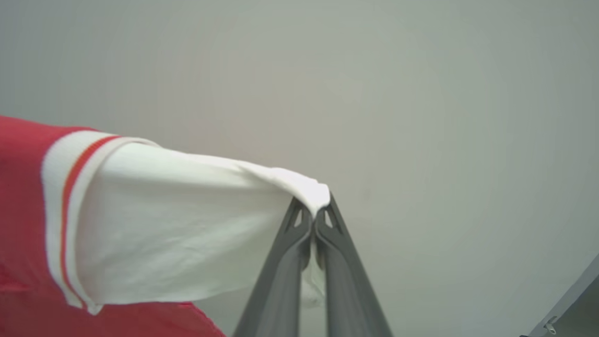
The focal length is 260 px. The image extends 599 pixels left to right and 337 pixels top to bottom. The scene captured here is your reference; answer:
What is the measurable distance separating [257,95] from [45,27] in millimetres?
297

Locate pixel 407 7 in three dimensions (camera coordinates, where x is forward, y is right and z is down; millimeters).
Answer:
(279, 120, -180)

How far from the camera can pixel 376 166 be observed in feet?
1.15

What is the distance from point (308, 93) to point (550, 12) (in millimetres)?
283

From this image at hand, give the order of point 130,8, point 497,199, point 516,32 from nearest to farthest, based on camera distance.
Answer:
point 516,32, point 130,8, point 497,199

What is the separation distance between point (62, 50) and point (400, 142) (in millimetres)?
474

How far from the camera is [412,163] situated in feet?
1.13

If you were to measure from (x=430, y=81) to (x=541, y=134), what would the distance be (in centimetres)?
16.1

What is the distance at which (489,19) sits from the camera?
0.27m

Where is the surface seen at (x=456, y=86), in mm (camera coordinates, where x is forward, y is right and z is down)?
(302, 189, -99)

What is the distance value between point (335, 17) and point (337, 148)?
0.515 feet

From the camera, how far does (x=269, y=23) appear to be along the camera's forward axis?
11.77 inches

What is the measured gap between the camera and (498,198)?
13.73 inches

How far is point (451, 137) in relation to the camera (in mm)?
323

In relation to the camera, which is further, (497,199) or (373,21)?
(497,199)

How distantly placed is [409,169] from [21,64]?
1.876ft

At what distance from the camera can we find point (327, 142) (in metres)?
0.34

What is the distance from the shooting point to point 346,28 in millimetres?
293

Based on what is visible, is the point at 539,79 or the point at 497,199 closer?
the point at 539,79

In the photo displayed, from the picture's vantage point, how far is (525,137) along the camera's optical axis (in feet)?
1.02

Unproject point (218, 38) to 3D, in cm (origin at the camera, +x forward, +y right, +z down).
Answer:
(31.1, -9.9, -15.8)

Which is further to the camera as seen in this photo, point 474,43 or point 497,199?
point 497,199

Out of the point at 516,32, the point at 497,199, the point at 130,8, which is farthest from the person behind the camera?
the point at 497,199
